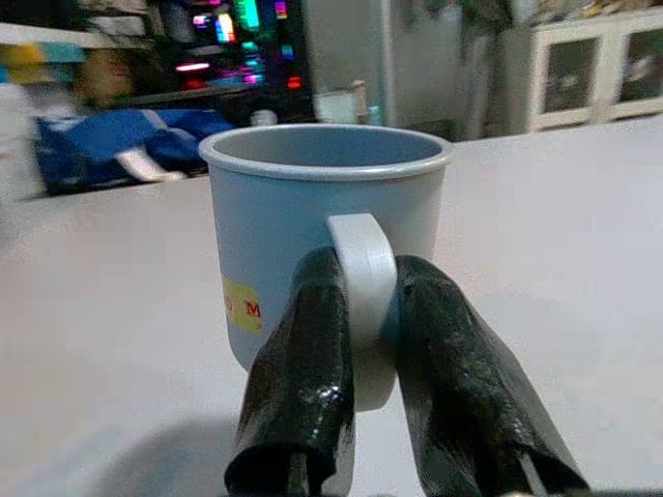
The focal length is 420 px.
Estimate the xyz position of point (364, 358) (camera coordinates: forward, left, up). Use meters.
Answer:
(0.085, -0.007, -0.023)

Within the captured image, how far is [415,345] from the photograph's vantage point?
2.73 inches

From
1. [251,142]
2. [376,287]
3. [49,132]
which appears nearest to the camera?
[376,287]

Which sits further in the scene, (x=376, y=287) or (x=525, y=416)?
(x=376, y=287)

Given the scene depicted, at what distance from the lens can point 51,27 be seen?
3.054 ft

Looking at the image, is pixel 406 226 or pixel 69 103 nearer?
pixel 406 226

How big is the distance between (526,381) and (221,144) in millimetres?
119

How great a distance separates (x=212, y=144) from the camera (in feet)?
0.443

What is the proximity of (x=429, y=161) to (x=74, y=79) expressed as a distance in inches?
41.41

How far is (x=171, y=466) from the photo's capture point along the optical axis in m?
0.186

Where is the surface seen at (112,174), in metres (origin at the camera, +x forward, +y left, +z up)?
(0.786, 0.412, 0.130)

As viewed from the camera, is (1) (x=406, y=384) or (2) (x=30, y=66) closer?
(1) (x=406, y=384)

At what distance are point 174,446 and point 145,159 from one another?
0.722m

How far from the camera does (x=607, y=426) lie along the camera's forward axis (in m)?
0.183

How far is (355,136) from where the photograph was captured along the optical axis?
0.571 feet

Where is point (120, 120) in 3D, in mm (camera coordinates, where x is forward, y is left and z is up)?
(811, 410, 239)

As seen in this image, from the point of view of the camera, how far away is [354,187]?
0.104 m

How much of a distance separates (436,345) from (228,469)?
0.117ft

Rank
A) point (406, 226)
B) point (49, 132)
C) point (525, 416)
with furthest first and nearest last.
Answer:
point (49, 132)
point (406, 226)
point (525, 416)

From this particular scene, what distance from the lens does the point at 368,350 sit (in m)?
0.084

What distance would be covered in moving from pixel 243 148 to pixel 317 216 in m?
0.066

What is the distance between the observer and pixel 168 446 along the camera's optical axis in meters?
0.197

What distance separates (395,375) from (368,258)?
1.04 inches
